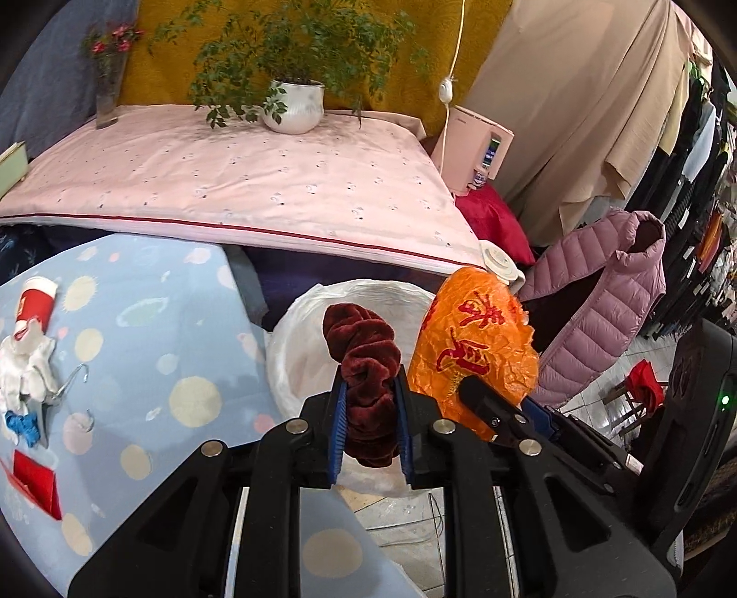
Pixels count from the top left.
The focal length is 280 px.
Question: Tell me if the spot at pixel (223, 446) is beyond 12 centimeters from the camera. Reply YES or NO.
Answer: NO

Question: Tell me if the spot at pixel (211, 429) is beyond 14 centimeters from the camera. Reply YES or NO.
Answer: YES

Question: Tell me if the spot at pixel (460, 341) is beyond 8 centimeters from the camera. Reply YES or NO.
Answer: YES

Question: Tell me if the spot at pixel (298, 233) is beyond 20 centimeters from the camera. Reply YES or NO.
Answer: YES

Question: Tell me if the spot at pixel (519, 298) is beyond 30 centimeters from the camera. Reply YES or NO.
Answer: YES

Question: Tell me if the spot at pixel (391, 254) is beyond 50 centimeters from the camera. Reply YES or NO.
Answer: NO

